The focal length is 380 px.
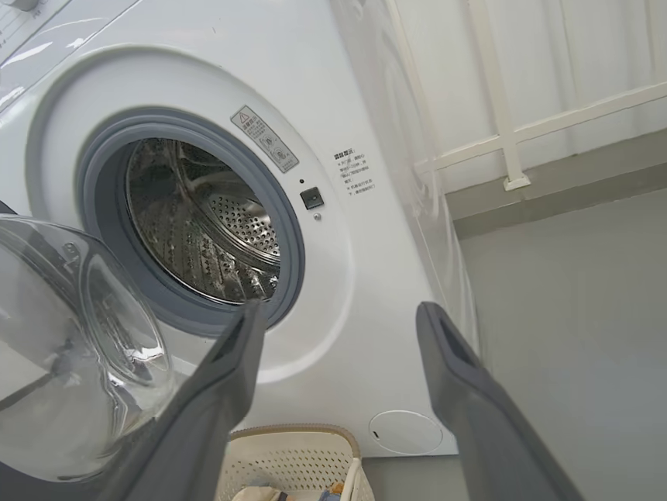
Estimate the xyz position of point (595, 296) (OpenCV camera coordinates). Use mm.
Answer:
(514, 91, 759)

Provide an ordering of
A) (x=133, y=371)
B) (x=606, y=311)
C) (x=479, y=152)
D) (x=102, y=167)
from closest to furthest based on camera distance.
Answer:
1. (x=133, y=371)
2. (x=102, y=167)
3. (x=606, y=311)
4. (x=479, y=152)

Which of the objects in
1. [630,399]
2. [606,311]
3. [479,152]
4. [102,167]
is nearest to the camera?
[102,167]

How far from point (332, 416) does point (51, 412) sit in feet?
1.257

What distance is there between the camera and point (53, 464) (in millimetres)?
299

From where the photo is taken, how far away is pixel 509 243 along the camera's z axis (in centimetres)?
104.7

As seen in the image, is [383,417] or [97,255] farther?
[383,417]

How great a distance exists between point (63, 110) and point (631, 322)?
921mm

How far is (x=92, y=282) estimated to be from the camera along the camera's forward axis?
1.329 ft

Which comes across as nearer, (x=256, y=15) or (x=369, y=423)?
(x=256, y=15)

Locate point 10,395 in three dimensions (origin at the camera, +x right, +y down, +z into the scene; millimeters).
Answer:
(-247, 111, 285)

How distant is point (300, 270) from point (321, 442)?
282 millimetres

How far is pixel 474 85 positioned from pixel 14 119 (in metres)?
1.040

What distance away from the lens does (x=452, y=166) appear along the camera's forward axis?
1201 mm

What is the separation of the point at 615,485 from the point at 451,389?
0.573 m

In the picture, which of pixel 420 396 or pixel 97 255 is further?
pixel 420 396

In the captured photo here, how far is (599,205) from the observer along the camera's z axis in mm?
1030

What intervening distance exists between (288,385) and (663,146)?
115.9 centimetres

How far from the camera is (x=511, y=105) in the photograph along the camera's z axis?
1095 millimetres

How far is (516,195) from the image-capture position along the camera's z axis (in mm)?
1104

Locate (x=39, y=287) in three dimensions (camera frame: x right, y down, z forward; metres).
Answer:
(-0.270, 0.034, 0.345)

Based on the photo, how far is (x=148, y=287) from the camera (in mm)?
586

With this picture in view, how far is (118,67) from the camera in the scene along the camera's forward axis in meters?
0.403
